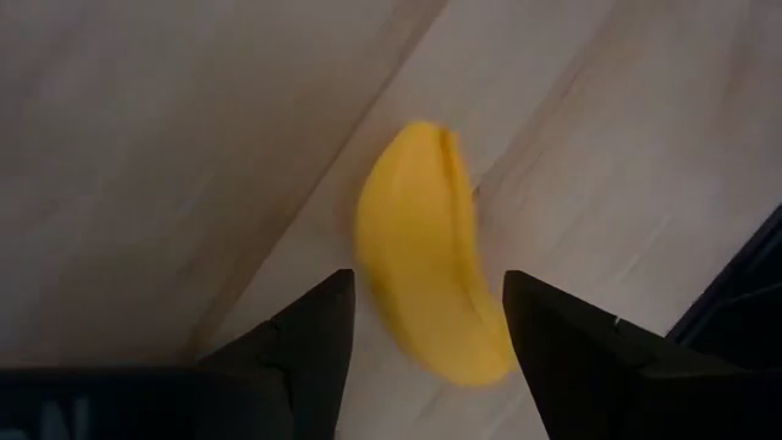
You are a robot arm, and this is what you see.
lateral delta fingertips to the yellow toy banana at (427,275)
[mm] Return JSON. Positive means right.
Answer: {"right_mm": -1}
